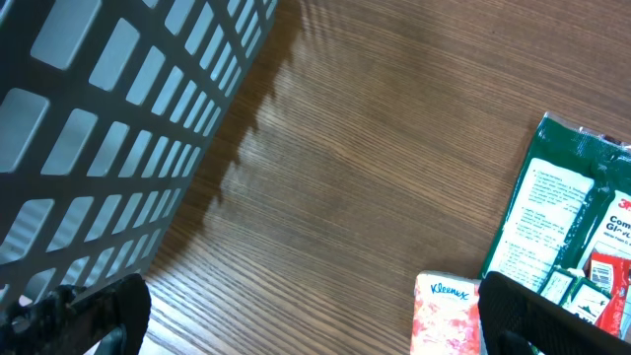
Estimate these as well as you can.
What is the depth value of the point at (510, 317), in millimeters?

74 millimeters, roughly.

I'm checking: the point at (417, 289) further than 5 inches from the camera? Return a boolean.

true

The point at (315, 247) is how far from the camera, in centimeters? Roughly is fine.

Maybe 30 centimeters.

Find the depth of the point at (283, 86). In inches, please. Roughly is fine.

The point at (283, 86) sits about 12 inches away.

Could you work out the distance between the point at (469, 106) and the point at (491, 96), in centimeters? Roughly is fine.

Close to 2 centimeters.

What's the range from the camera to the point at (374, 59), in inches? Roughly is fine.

Roughly 12 inches from the viewpoint.

